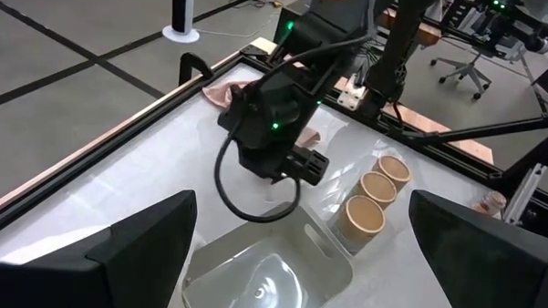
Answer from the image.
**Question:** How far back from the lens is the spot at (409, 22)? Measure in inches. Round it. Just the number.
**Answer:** 20

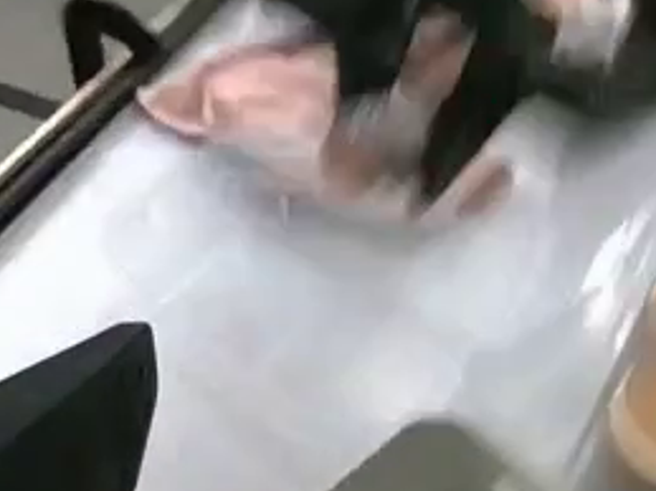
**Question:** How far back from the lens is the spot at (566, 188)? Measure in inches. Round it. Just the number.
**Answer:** 23

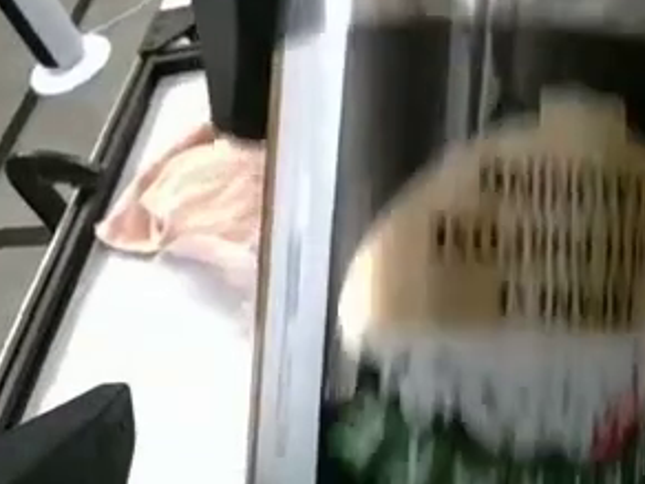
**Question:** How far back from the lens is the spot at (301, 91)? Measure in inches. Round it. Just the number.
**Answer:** 3

